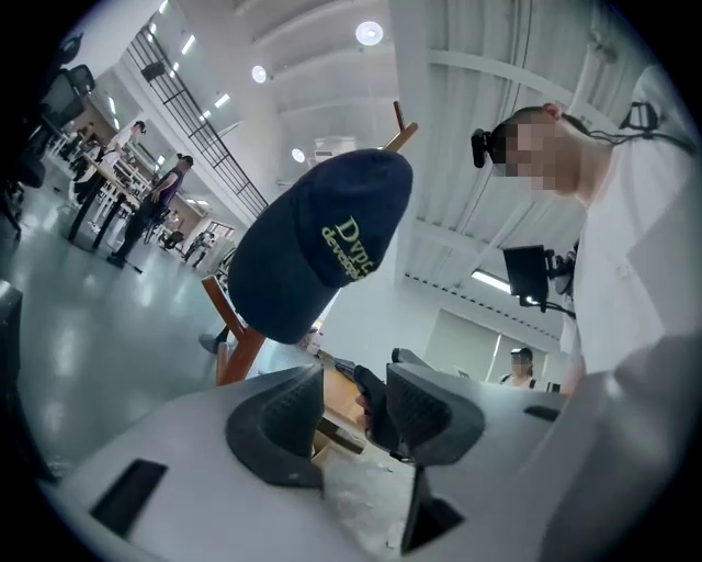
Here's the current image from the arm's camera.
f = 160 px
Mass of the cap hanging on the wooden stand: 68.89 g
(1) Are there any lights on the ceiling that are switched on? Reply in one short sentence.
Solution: Yes, several ceiling lights are on.
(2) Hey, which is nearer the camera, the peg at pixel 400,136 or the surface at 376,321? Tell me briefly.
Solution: It's the peg at pixel 400,136.
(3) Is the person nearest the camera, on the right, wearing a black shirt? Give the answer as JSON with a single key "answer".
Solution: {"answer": "no"}
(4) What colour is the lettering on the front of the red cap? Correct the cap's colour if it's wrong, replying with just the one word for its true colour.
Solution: Navy
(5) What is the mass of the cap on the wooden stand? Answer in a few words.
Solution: 68.89 g
